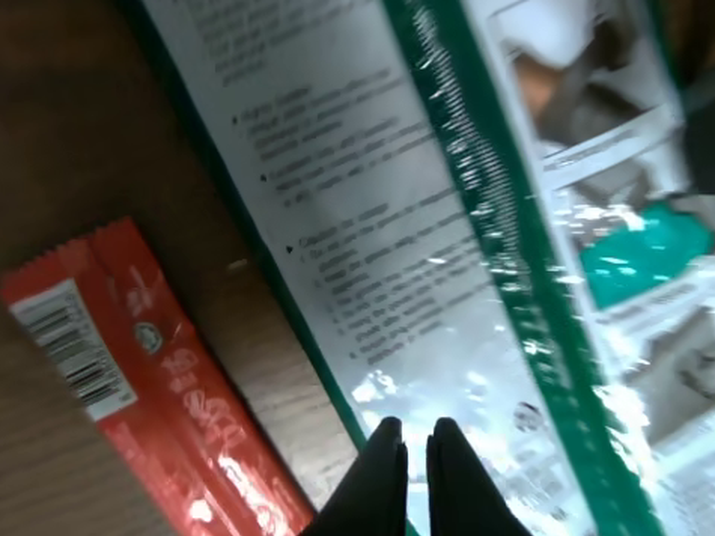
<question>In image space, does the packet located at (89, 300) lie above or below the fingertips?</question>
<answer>above</answer>
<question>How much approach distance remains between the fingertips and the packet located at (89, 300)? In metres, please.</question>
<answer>0.026</answer>
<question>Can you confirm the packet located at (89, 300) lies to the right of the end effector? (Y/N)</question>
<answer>N</answer>
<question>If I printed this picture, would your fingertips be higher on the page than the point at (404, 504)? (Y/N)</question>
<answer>Y</answer>
